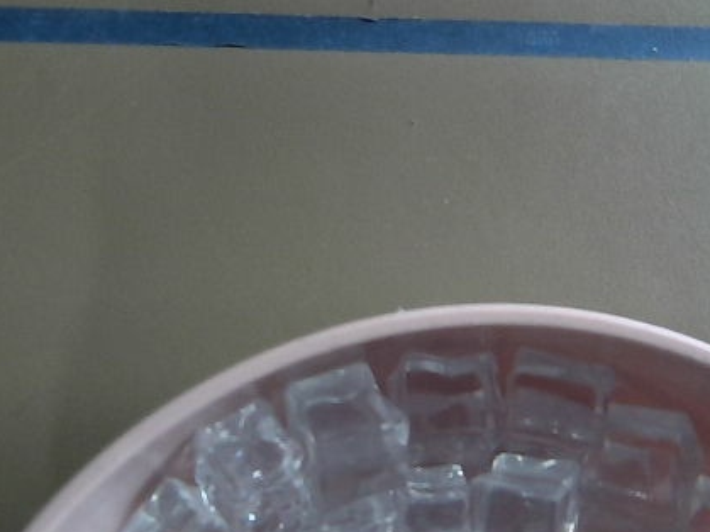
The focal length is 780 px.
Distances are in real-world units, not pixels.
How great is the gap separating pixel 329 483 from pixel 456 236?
84 mm

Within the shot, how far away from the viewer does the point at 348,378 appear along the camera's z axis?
7.21 inches

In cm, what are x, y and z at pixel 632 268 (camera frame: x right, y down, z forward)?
(8.3, 0.1, 23.1)

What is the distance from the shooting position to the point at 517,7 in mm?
227

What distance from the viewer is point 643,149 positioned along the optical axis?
0.229m

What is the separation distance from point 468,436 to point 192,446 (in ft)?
0.205

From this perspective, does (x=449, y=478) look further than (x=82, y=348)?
No

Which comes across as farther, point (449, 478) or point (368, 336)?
point (449, 478)

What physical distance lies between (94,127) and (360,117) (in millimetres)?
77

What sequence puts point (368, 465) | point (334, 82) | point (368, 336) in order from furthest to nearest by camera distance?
point (334, 82)
point (368, 465)
point (368, 336)

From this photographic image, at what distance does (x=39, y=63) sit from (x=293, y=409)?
5.08 inches

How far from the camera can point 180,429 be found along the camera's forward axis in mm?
168

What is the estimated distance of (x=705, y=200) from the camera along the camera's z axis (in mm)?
230

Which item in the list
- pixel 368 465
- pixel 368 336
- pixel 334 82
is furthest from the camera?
pixel 334 82

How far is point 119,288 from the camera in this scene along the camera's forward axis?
232 mm

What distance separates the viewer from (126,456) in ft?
0.443

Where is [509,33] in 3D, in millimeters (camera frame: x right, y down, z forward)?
(46, -69, 227)

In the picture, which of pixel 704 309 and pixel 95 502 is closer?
pixel 95 502

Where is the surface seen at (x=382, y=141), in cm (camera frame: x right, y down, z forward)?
(0.8, -3.7, 22.9)

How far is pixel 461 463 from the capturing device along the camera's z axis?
0.184 m

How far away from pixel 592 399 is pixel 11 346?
6.42 inches

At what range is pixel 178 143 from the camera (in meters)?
0.230

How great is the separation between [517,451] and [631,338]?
0.061 meters
